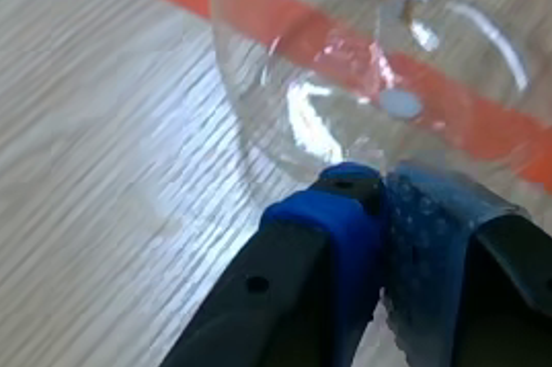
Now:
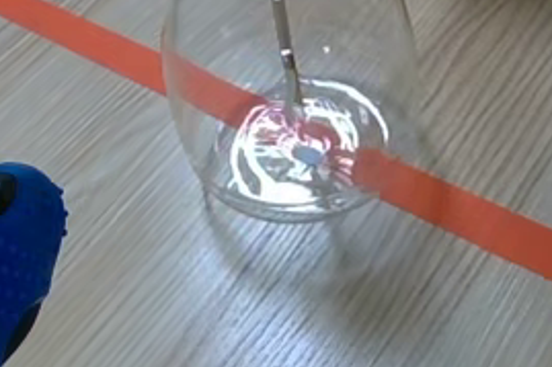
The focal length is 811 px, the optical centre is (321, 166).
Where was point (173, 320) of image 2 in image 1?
hidden
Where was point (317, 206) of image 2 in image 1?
hidden
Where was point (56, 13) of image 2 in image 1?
out of view
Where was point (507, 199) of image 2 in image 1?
out of view
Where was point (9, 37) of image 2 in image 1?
out of view
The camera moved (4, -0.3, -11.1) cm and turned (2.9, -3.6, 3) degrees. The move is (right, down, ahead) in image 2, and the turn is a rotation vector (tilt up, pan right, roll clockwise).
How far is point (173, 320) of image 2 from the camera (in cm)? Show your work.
Match in image 1: hidden, so can't triangulate
Depth ≈ 29.8 cm
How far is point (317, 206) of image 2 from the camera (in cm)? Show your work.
Match in image 1: hidden, so can't triangulate
Depth ≈ 30.4 cm
